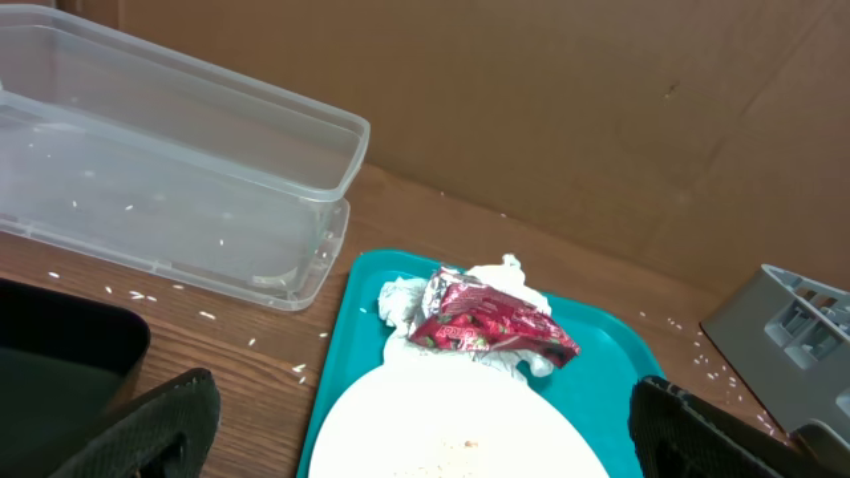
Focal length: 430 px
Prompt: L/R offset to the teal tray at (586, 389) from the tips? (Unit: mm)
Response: 135 millimetres to the right

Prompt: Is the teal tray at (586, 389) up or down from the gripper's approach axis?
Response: down

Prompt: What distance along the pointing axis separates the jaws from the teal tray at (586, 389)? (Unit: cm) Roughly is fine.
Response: 20 centimetres

